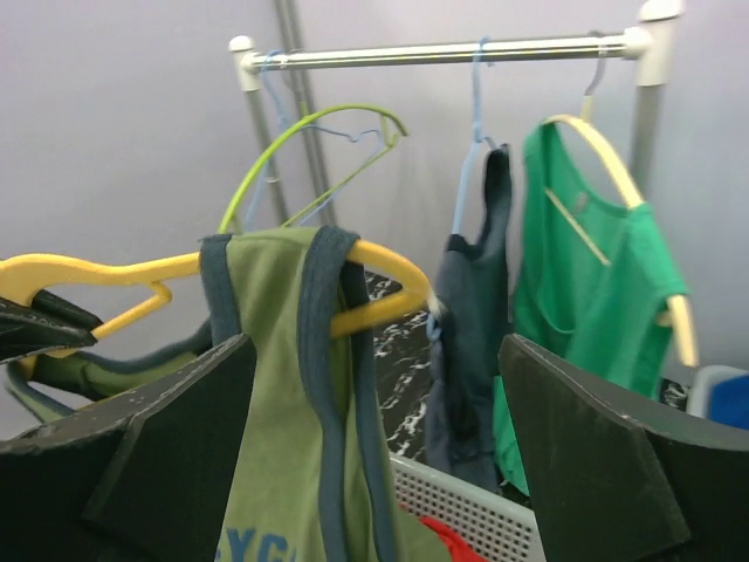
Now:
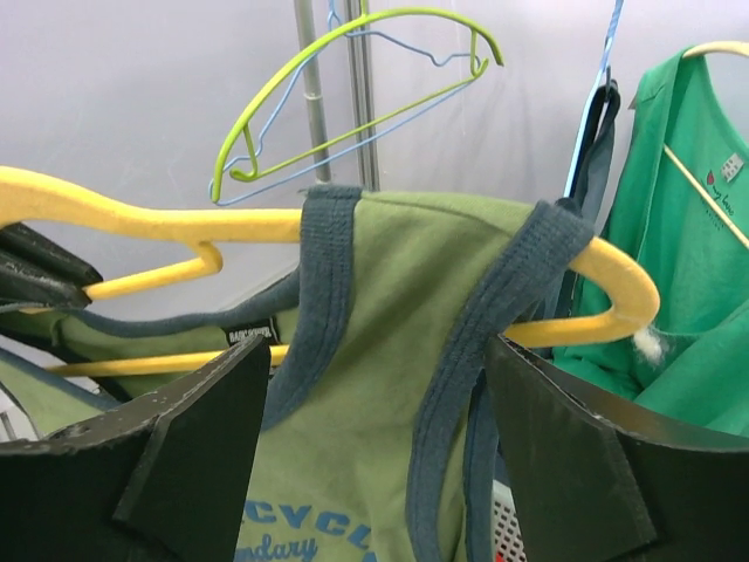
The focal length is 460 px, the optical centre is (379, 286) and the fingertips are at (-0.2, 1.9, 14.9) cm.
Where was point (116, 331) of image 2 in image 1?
[121, 370]
